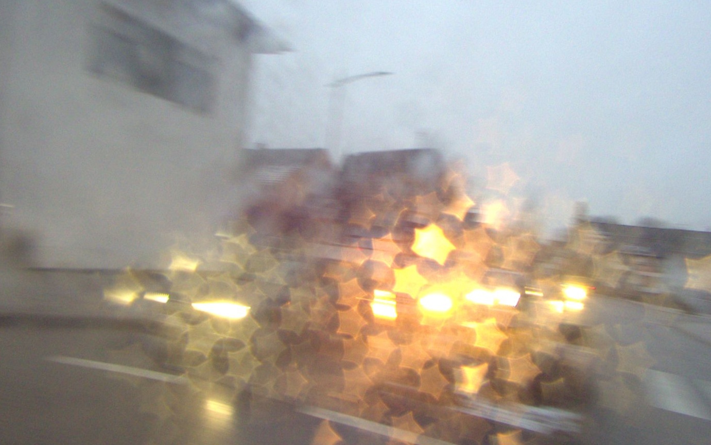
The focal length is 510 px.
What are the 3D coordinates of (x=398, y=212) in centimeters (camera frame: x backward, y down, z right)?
(-3187, -57, 273)

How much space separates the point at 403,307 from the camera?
36.6ft

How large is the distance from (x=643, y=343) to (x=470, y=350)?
12.8 metres

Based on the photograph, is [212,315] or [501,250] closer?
[212,315]

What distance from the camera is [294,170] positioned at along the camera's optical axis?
40640 mm

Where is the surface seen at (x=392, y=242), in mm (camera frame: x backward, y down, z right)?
(-31206, 1202, 2274)

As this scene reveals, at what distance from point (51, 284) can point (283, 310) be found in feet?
26.3

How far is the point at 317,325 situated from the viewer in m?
7.41

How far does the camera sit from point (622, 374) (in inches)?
349

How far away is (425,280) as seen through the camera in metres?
11.3

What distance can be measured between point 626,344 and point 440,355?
10291mm

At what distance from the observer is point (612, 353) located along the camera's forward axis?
38.7 ft

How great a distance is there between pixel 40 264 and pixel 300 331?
7.99 metres

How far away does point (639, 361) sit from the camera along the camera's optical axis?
436 inches

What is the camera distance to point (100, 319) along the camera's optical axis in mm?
7891

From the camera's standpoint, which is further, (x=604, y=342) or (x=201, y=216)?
(x=201, y=216)

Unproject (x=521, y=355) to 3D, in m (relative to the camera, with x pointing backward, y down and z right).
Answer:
(-5.60, 1.44, 1.90)

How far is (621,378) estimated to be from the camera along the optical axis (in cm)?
835

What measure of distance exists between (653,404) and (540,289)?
21.4ft

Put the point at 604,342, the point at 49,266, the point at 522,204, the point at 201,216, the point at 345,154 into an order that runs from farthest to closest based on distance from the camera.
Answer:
1. the point at 345,154
2. the point at 522,204
3. the point at 201,216
4. the point at 604,342
5. the point at 49,266

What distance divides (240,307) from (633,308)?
171 ft

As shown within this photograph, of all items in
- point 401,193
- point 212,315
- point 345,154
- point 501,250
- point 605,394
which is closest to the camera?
point 212,315

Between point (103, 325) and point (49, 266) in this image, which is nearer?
point (103, 325)
